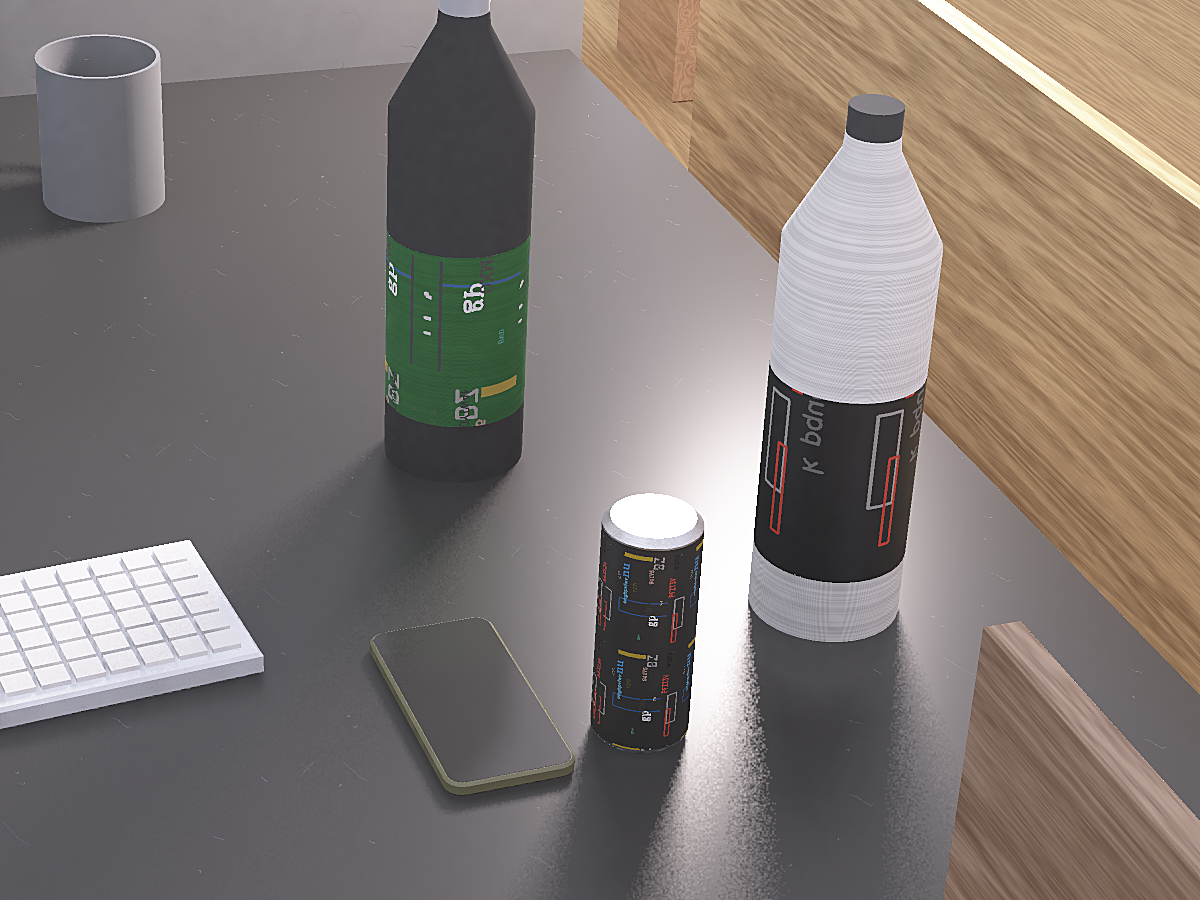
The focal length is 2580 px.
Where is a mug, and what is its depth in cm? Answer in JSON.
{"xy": [100, 127], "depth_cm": 188.5}
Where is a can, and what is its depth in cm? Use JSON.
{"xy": [646, 622], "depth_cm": 132.6}
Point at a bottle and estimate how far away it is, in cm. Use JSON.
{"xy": [458, 254], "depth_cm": 153.4}
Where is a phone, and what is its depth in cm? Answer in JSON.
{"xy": [471, 706], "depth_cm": 138.7}
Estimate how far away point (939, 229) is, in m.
1.955
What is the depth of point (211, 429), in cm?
165.5
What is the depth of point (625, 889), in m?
1.272
